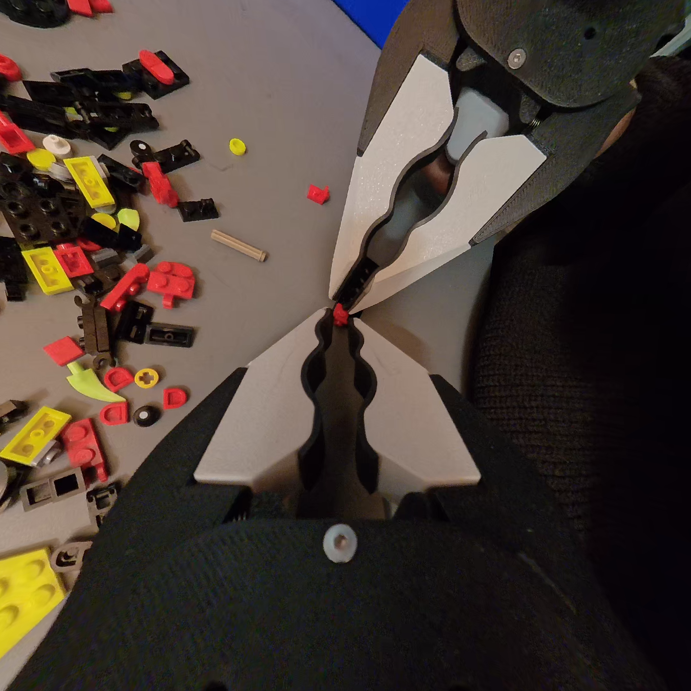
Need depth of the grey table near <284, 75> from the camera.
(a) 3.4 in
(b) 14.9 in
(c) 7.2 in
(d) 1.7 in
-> c
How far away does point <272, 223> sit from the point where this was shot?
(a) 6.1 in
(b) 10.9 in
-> a
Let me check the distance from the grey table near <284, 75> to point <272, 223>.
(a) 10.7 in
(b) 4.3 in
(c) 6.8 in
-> b
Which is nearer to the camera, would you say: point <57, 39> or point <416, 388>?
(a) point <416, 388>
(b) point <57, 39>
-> a
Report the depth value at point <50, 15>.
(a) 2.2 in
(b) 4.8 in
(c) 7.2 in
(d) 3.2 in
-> b
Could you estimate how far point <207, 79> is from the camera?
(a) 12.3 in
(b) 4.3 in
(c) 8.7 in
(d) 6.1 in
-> d
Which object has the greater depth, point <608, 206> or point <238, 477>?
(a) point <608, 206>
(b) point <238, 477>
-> a
